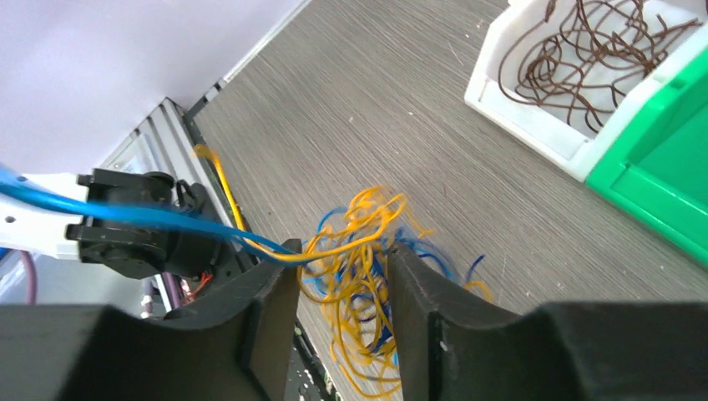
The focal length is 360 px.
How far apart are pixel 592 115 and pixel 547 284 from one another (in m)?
0.143

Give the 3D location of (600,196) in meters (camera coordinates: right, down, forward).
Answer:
(0.192, -0.006, 0.273)

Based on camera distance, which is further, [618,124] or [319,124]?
[319,124]

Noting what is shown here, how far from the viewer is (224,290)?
3.61 inches

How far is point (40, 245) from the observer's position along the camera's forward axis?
0.282 metres

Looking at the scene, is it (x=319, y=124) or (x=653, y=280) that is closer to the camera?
(x=653, y=280)

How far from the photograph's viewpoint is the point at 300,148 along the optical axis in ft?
1.397

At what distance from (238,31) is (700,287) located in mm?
635

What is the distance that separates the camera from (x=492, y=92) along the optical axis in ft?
0.973

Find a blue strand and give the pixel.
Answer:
(125, 213)

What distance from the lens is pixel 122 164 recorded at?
1.903ft

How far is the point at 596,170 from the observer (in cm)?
24.4

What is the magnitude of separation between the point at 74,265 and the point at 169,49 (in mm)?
361

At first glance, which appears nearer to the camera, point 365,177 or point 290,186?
point 365,177

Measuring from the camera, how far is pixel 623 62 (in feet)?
0.965

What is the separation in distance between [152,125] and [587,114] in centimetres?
59.2

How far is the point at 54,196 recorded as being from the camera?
28.5cm

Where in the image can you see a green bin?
(659,175)

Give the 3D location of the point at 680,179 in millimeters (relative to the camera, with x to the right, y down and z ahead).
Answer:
(234, -18, 252)
